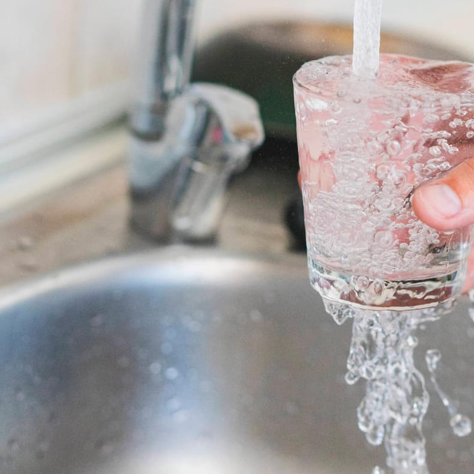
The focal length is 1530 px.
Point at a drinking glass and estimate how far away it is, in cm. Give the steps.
Location: (387, 173)
Opposite edges: (369, 307), (402, 56)
Apparent size = √((402 - 369)² + (307 - 56)²) = 253 px
Actual size ≈ 8.9 cm
Depth = focal length · actual size / apparent size = 1530 · 8.9 / 253 = 53.8 cm
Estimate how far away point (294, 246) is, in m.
0.746
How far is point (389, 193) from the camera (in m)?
0.537
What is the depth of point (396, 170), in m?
0.534
